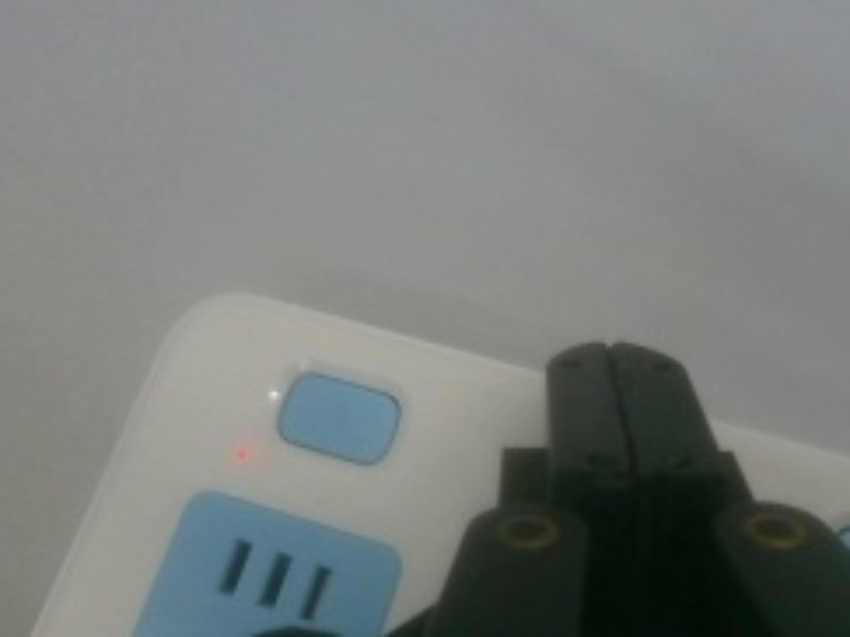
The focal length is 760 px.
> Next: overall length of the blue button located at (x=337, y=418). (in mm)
About 18 mm
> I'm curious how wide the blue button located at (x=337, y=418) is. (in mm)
About 11 mm
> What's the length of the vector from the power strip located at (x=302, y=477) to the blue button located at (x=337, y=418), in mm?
About 10 mm
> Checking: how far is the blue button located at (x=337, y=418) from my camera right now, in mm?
About 117 mm
